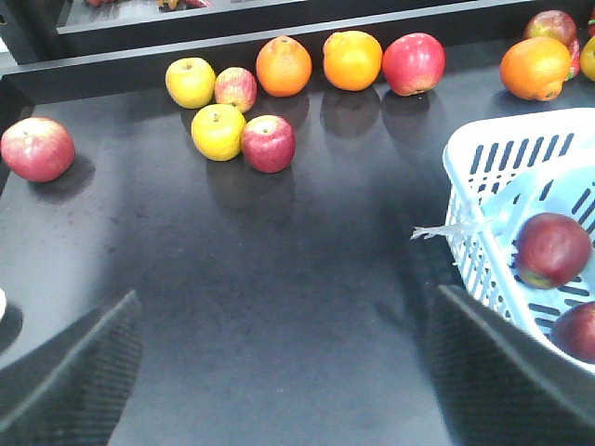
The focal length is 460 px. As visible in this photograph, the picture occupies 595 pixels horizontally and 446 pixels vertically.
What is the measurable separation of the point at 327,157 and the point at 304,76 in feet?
0.495

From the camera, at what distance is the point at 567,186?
53.5cm

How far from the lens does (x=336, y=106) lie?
73.6 centimetres

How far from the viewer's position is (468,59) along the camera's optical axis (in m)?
0.783

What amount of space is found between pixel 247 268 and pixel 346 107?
1.060 ft

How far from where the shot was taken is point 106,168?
0.686m

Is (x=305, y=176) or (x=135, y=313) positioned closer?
(x=135, y=313)

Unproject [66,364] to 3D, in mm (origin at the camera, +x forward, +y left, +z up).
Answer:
(84, 39, -29)

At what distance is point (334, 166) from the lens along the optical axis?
25.65 inches

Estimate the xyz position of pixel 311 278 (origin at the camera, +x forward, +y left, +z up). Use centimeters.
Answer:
(54.1, -3.1, -8.9)

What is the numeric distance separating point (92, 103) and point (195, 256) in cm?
38.7

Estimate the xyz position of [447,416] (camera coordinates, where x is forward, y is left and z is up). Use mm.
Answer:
(109, -38, -50)

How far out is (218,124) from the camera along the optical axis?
0.635 m

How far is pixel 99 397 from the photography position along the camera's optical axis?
9.6 centimetres

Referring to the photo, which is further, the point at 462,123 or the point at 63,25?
the point at 63,25

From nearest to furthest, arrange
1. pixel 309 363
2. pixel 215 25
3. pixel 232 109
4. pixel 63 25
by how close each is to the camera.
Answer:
pixel 309 363
pixel 232 109
pixel 215 25
pixel 63 25

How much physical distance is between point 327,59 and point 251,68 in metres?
0.149

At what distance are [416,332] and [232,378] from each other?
198mm

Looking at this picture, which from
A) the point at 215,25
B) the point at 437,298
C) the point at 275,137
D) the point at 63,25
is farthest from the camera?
the point at 63,25

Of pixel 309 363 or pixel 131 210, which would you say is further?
pixel 131 210

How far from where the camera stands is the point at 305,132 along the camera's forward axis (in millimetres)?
702

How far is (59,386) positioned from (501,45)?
2.907 ft

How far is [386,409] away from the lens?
447 millimetres
